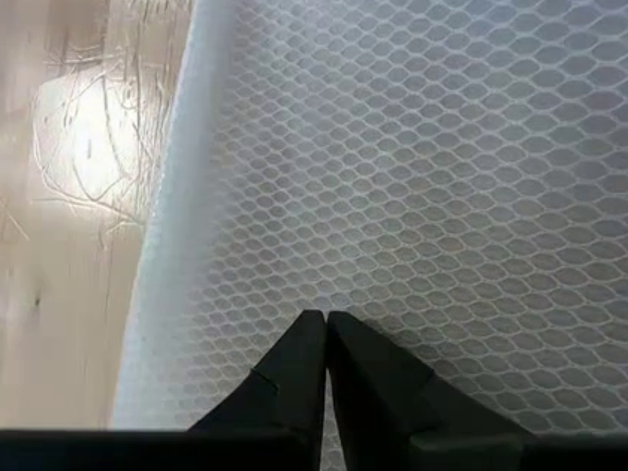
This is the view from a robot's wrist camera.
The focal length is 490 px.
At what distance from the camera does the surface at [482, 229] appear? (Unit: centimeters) ~8.7cm
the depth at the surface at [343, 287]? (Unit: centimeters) ~10.0cm
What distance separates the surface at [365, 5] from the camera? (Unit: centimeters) ~10.4cm
